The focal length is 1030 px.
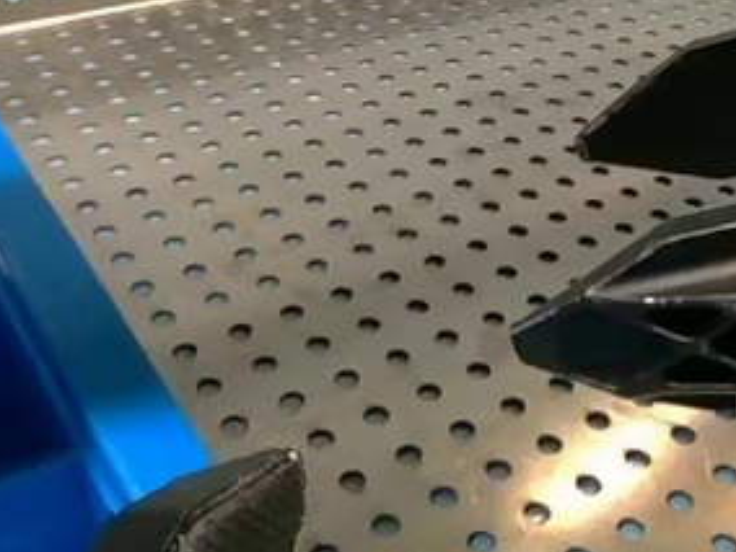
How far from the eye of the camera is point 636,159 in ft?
0.699

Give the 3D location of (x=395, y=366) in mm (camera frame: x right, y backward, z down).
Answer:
(7, -254, 22)

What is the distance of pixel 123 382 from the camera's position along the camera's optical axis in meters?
0.180

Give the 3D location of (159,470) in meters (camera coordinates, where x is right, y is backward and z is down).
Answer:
(-0.032, -0.164, 0.030)

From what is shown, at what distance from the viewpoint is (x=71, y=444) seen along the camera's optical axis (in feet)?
0.609

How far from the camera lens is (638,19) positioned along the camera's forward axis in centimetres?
42.5

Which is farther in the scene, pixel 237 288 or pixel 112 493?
pixel 237 288

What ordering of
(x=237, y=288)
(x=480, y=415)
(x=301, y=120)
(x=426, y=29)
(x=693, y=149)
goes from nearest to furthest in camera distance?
(x=693, y=149) → (x=480, y=415) → (x=237, y=288) → (x=301, y=120) → (x=426, y=29)

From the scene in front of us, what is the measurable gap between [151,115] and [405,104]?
84 millimetres

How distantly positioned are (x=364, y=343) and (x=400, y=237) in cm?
5.1

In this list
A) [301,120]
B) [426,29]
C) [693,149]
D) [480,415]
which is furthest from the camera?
[426,29]

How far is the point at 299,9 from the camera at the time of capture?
1.374ft

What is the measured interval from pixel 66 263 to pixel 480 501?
9.7 cm

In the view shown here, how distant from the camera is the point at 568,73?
0.383m

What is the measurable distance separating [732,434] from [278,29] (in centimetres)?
24.3

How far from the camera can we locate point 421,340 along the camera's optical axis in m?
0.262

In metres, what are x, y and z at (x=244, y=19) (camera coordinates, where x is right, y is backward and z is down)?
(-0.045, -0.409, -0.098)

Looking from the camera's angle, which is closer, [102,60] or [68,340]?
[68,340]

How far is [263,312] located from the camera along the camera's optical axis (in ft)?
0.892

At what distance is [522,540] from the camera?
0.699 ft

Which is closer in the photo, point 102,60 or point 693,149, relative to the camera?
point 693,149

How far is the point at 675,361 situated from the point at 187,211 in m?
0.206

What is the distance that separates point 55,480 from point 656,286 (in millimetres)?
114
